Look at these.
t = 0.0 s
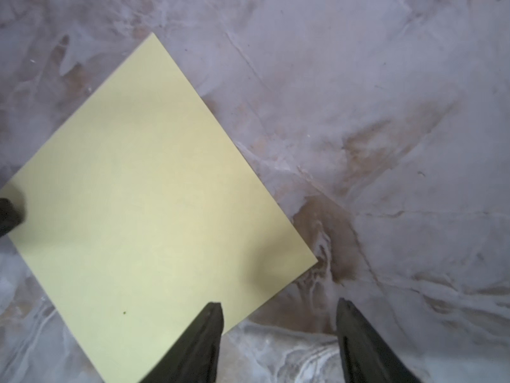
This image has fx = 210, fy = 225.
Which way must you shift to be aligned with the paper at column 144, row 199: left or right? left
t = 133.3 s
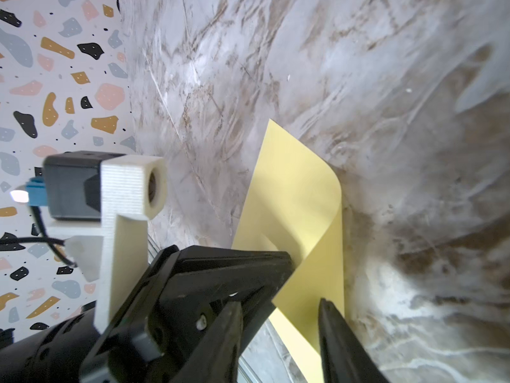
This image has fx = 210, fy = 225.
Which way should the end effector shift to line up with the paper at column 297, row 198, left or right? right
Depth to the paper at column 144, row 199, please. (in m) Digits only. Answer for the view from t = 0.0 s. 0.121
